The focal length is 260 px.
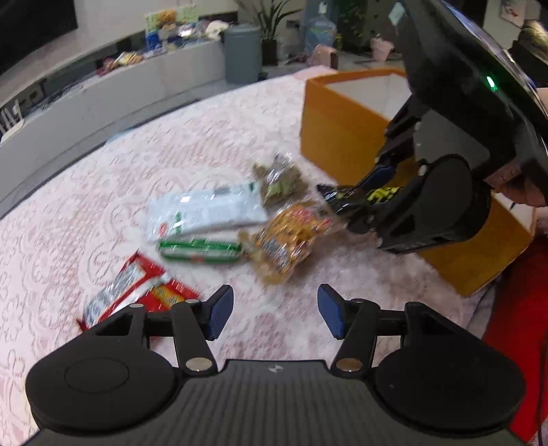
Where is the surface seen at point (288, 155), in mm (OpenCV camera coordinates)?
(18, -105, 350)

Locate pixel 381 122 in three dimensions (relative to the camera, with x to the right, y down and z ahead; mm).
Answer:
(100, -103, 215)

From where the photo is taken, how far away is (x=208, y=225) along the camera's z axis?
0.266 meters

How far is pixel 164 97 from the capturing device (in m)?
1.361

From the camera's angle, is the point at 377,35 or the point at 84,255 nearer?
the point at 84,255

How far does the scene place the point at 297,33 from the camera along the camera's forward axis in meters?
1.856

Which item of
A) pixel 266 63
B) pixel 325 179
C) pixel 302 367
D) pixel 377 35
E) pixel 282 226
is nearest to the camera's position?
pixel 302 367

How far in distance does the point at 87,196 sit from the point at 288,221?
30.5cm

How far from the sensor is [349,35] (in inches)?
79.00

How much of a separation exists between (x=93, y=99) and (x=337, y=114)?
1.490 m

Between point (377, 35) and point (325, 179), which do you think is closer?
point (325, 179)

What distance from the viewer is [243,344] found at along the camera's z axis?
0.201 m

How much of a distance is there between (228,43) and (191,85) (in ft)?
1.208

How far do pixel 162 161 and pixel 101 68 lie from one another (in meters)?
1.576

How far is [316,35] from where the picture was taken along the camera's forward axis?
1.792 m

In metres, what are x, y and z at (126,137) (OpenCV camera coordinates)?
(-0.282, -0.174, 0.397)

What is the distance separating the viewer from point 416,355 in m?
0.058

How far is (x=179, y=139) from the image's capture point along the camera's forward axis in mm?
382

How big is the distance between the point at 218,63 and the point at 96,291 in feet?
5.573

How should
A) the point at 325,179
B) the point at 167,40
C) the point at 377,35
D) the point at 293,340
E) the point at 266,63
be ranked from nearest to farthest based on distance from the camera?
the point at 293,340 < the point at 325,179 < the point at 167,40 < the point at 266,63 < the point at 377,35

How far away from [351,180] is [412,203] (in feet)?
0.517

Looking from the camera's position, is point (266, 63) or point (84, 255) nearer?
point (84, 255)

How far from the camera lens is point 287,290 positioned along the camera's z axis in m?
0.232
